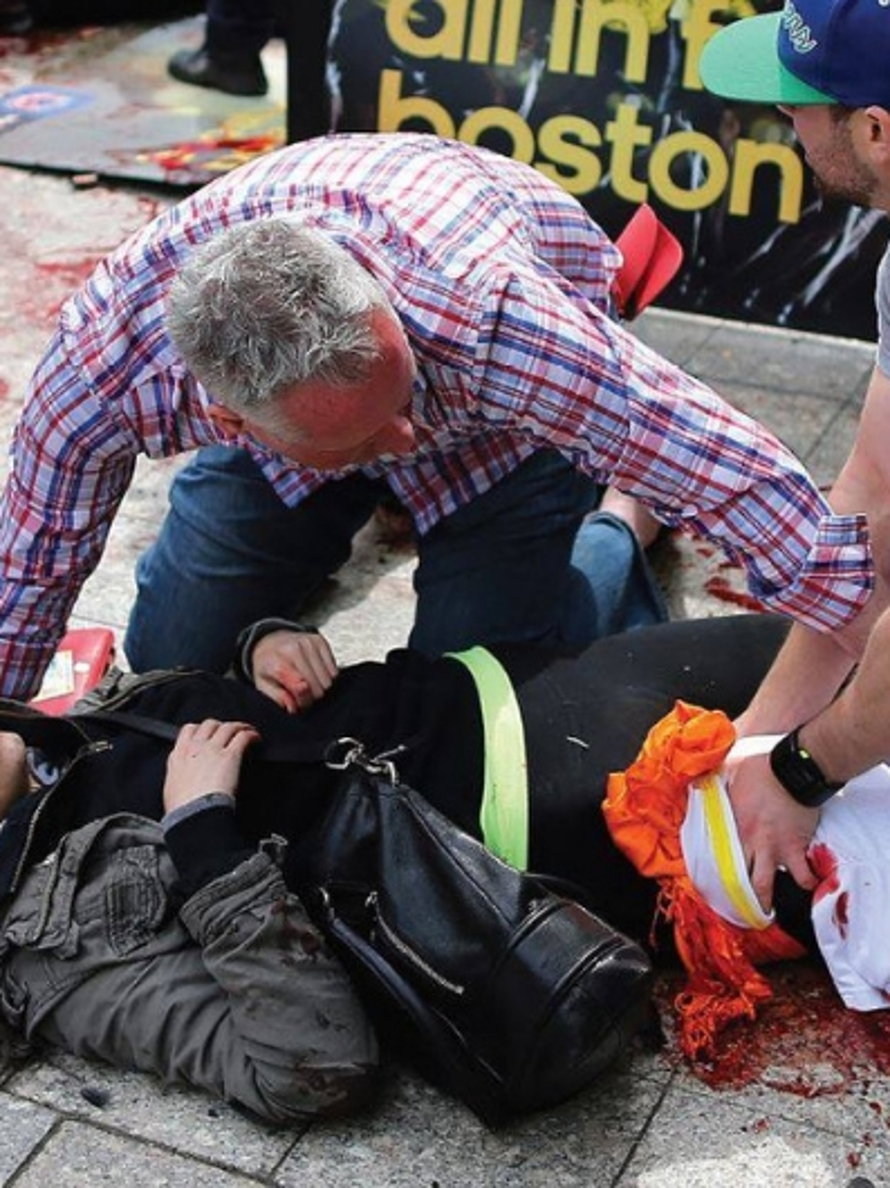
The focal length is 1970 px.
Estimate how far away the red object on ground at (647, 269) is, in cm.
394.9
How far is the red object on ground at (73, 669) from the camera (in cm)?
366.8
